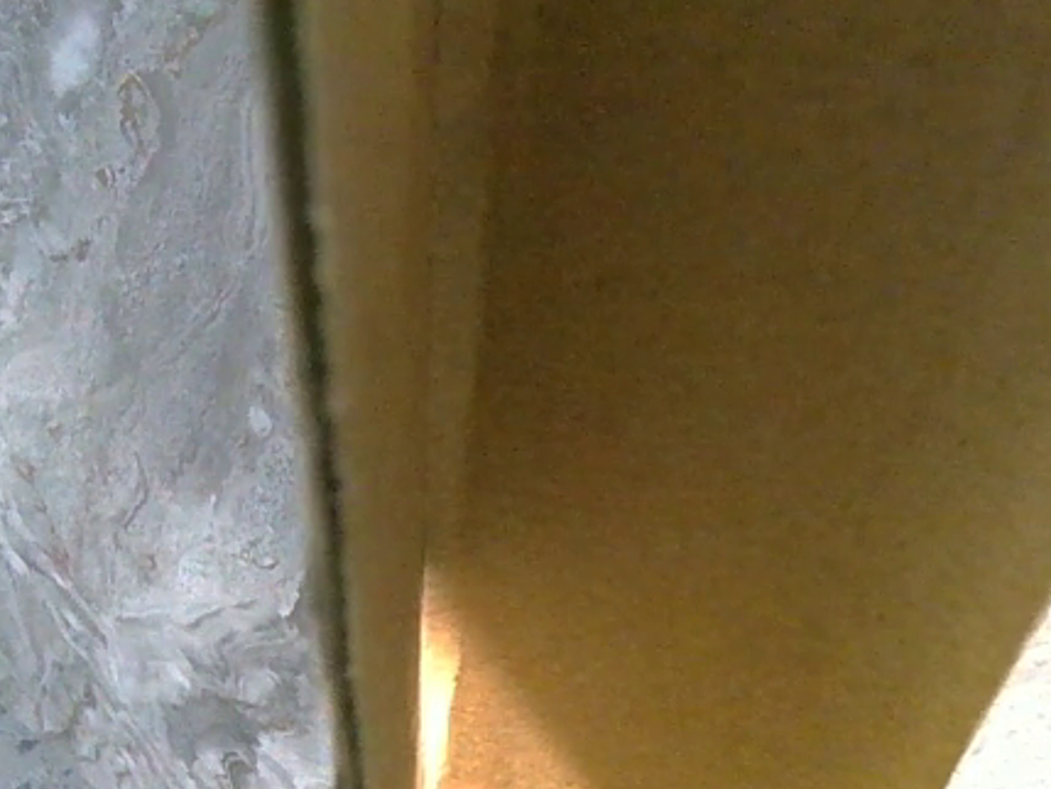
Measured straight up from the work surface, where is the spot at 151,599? 0.0 inches
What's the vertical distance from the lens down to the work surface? 7.3 inches
